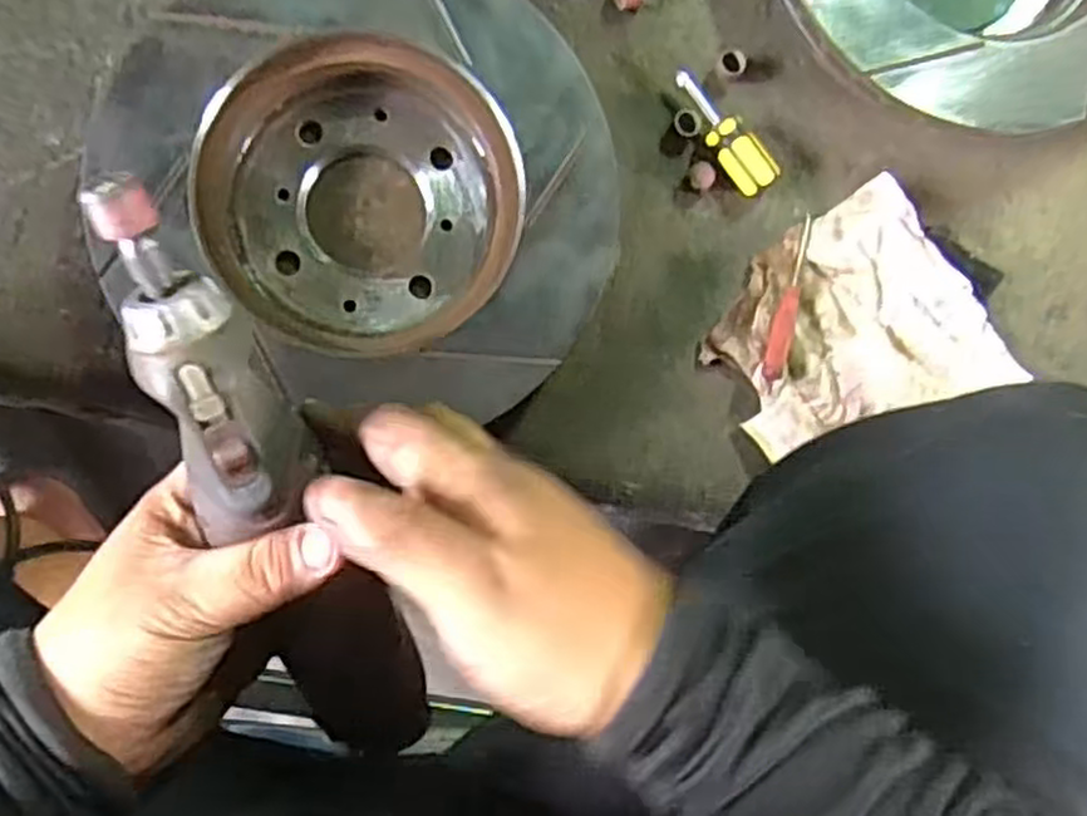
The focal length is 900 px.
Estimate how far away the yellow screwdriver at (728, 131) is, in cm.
49.5
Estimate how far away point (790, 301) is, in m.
0.495
